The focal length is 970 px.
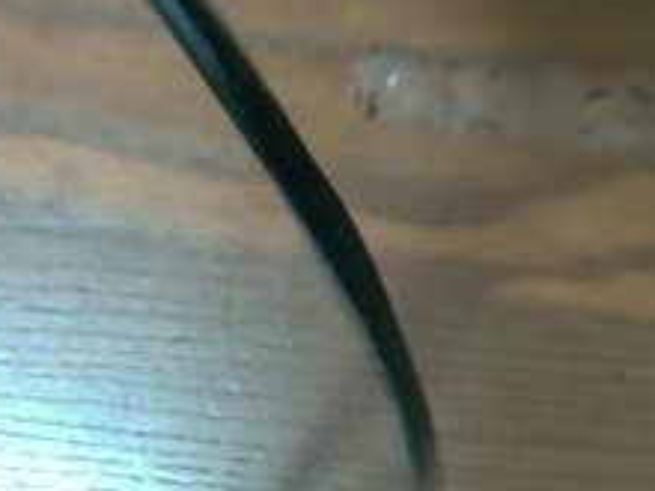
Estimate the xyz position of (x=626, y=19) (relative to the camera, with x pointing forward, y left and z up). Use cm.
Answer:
(22.2, -7.0, 5.3)

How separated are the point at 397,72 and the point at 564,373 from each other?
0.272 ft

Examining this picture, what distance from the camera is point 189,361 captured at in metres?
0.229

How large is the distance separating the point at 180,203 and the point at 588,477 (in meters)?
0.120

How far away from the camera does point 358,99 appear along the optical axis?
0.222 meters

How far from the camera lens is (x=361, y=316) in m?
0.229

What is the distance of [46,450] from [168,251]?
0.055 meters

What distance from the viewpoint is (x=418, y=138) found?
0.223 meters

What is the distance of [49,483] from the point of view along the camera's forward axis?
9.10 inches

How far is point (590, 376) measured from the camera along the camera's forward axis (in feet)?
0.764

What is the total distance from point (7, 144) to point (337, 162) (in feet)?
0.237

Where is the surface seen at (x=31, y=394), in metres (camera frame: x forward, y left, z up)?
(0.228, 0.067, -0.034)

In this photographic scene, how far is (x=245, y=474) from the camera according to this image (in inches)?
9.16

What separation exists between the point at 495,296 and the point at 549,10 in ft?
0.222

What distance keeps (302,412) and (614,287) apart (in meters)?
0.081

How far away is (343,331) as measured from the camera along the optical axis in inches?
9.02

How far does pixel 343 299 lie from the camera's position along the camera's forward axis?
228 millimetres

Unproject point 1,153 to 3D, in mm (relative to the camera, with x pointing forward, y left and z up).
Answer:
(221, 70, 20)
